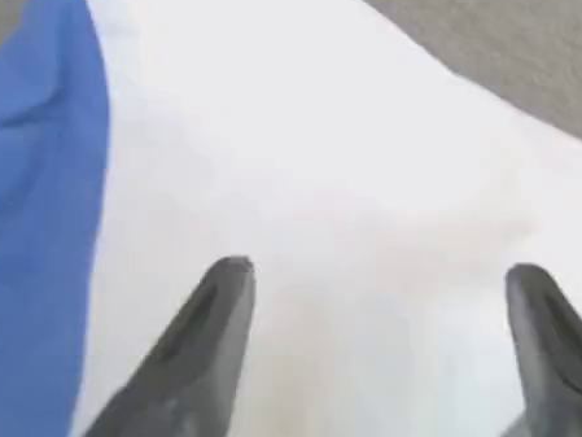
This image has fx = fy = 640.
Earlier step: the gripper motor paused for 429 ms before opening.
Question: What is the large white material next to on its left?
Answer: A blue cloth-like material.

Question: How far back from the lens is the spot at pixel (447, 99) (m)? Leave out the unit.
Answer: 0.196

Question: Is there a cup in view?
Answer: No, there isn't.

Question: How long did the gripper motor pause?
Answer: 429 ms

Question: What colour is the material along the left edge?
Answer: The material along the left edge is blue.

